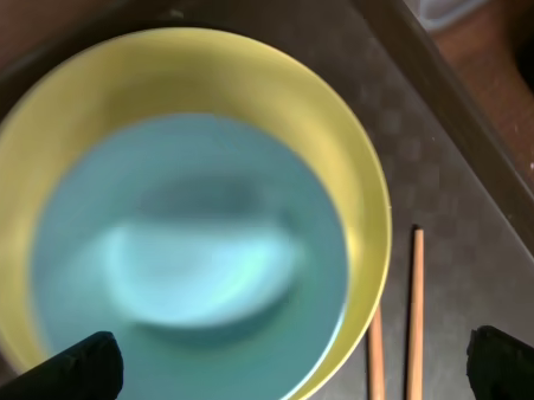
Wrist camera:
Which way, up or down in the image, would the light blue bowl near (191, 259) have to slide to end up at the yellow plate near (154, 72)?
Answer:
up
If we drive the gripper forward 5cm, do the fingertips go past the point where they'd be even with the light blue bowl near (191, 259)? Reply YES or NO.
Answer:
NO
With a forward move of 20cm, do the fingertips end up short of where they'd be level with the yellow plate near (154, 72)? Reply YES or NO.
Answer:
NO
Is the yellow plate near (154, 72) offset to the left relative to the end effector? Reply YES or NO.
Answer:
YES
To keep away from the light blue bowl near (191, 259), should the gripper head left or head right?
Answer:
right
